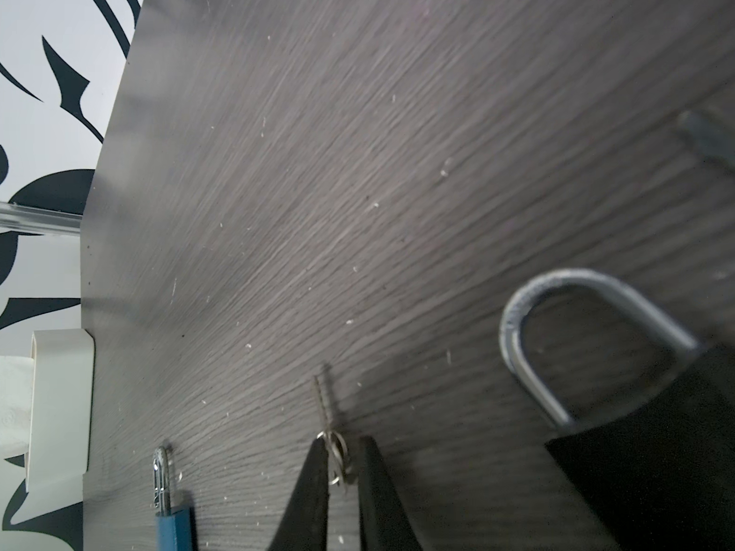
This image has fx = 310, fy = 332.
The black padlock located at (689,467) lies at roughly 0.046 metres from the camera.
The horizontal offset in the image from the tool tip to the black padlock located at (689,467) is 0.051 metres to the right.
